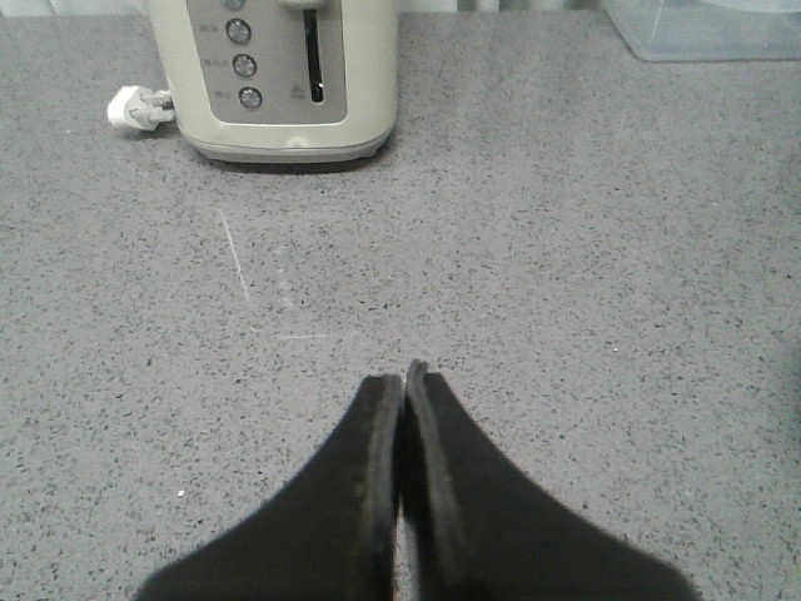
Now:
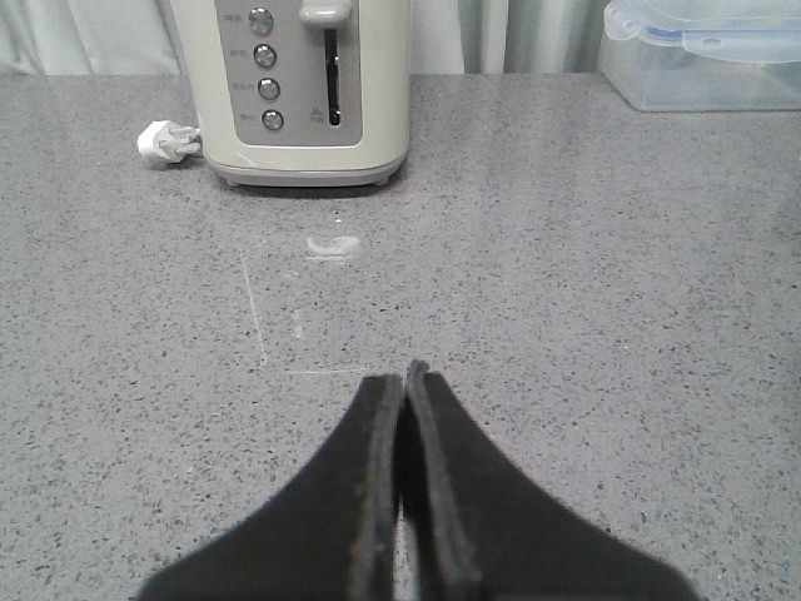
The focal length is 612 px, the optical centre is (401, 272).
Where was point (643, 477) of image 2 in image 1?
[628, 495]
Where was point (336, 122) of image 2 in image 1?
[318, 97]
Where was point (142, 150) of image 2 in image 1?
[113, 121]
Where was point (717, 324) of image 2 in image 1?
[709, 322]
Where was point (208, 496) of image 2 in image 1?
[200, 522]
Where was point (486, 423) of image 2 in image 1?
hidden
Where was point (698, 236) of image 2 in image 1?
[696, 216]
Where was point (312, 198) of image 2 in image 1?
[296, 173]
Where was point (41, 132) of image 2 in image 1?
[5, 91]
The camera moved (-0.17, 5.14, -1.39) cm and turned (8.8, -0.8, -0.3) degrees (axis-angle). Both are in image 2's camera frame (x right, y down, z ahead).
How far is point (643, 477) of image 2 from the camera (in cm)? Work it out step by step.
Same point in image 1: (628, 495)
Lens distortion: small
Corrected for the turn = (628, 495) rotated by (-8.8, 0.8, 0.3) degrees = (653, 612)
Parallax in y = 612 - 477 = 135 px
Pixels from centre = 612 - 272 = 340 px
Depth = (focal length * move down - pixels from centre * move ahead) / parallax = (612 * 5.14 - 340 * (-1.39)) / 135 = (3145.68 - (-472.6)) / 135 = 3618.28 / 135 = 26.8 cm
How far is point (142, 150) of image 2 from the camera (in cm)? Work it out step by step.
Same point in image 1: (113, 121)
Lens distortion: small
Corrected for the turn = (113, 121) rotated by (-8.8, 0.8, 0.3) degrees = (131, 217)
Parallax in y = 217 - 150 = 67 px
Pixels from centre = 217 - 272 = -55 px
Depth = (focal length * move down - pixels from centre * move ahead) / parallax = (612 * 5.14 - (-55) * (-1.39)) / 67 = (3145.68 - 76.45) / 67 = 3069.23 / 67 = 45.8 cm
